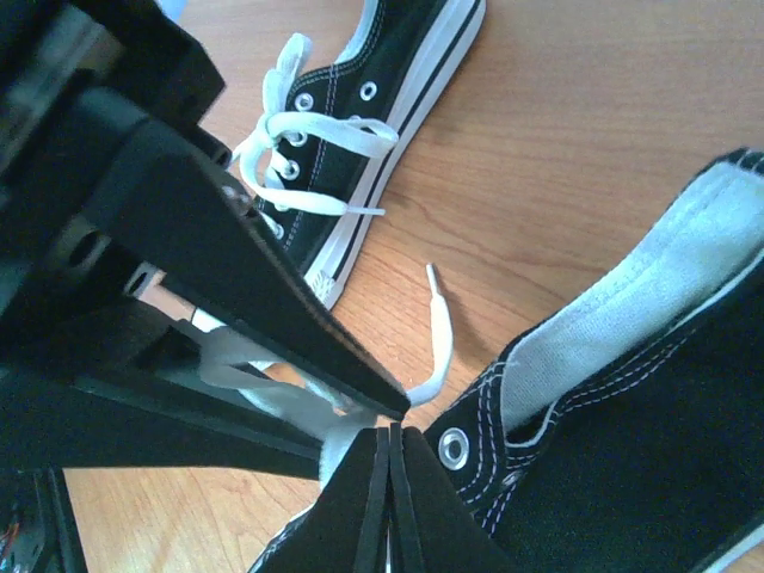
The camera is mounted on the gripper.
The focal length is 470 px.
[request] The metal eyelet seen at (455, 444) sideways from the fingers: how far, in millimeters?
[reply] Looks like 16 millimeters right.
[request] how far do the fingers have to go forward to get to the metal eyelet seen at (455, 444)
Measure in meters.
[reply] I'd say 0.015 meters.
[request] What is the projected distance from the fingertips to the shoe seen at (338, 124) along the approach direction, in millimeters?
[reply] About 139 millimeters along the axis.
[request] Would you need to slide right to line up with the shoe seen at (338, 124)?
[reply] No
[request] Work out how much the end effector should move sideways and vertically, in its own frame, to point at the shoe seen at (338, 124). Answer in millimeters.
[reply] Move 22 millimeters left and 47 millimeters up.
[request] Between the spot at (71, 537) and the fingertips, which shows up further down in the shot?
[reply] In the shot, the spot at (71, 537) appears further down.
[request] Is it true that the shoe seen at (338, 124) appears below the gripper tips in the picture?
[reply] No.
